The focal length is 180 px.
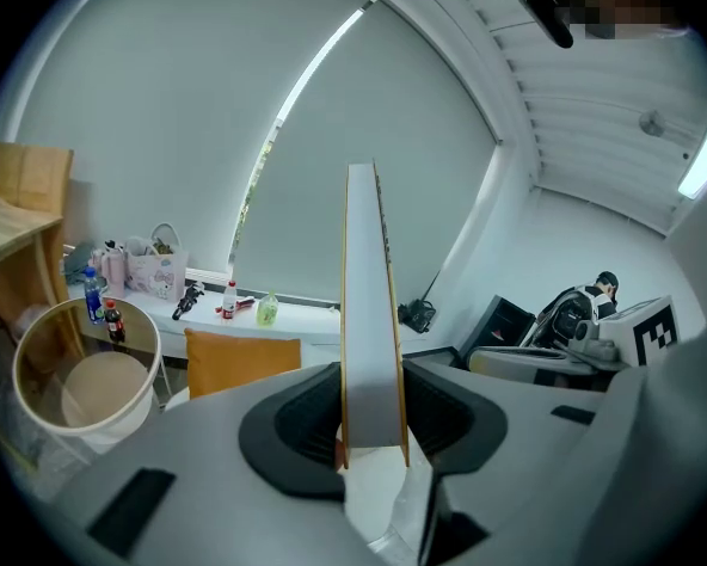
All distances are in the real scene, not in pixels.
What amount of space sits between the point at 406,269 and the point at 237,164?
4.600ft

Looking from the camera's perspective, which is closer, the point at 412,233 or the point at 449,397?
the point at 449,397

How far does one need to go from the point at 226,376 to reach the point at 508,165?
8.494ft

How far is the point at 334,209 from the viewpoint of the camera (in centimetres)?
100.5

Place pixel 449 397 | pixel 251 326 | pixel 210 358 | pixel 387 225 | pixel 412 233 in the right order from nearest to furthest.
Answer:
pixel 449 397
pixel 210 358
pixel 251 326
pixel 387 225
pixel 412 233

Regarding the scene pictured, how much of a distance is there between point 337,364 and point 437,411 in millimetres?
61

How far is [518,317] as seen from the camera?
141.3cm

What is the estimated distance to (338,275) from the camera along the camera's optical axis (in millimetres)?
1235

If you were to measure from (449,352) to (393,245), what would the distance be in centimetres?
205.4

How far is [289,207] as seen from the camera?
89.1cm

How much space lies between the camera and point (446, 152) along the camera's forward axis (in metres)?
1.121

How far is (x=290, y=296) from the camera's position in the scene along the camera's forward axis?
1.144 metres

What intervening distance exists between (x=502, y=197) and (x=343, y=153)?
1699mm

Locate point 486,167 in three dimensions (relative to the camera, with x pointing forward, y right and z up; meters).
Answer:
(1.411, 1.394, 1.218)

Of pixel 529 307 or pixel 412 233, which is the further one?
pixel 529 307

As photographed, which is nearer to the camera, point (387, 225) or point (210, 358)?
point (210, 358)

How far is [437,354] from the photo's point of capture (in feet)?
7.413

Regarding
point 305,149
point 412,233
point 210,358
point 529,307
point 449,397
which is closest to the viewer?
point 449,397

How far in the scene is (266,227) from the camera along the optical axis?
888 mm

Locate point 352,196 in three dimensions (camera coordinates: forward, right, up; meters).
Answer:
(0.138, -0.001, 0.071)

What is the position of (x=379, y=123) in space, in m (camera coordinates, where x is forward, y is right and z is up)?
(0.839, 0.138, 0.939)

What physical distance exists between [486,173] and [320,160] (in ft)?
5.837

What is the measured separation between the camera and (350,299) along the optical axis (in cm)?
11.0
